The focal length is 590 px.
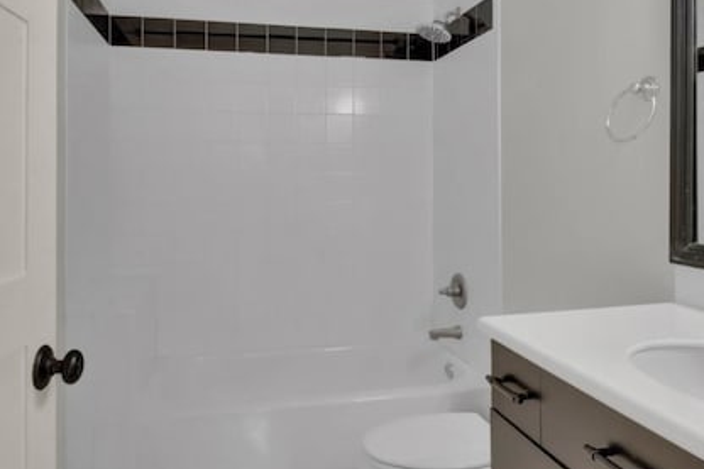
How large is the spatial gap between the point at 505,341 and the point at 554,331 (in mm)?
98

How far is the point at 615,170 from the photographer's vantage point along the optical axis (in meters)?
1.63

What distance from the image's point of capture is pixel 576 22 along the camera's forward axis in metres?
1.78

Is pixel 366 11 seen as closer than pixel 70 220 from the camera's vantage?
No

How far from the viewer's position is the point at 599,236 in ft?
5.57

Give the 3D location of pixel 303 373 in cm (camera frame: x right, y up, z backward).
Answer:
(-23, -68, -291)

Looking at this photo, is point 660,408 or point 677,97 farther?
point 677,97

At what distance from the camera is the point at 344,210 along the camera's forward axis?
2950 millimetres

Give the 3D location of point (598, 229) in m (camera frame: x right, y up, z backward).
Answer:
(0.72, 0.02, -1.71)

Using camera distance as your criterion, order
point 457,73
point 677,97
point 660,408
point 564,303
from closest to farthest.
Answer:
point 660,408
point 677,97
point 564,303
point 457,73

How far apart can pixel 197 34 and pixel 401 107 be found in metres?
1.04

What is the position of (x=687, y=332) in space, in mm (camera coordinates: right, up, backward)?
(683, -199, -1189)

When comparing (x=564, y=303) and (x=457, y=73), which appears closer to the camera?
(x=564, y=303)

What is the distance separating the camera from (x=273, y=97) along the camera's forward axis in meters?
2.86

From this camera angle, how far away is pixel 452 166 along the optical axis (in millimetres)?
2750

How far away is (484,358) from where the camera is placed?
2410mm

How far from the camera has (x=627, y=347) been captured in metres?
1.06

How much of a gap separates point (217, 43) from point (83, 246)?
3.78 feet

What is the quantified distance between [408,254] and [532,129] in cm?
114

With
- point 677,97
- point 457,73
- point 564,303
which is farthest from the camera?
point 457,73

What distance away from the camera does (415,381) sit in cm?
296

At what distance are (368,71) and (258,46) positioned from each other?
55 cm

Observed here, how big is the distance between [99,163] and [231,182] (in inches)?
23.5
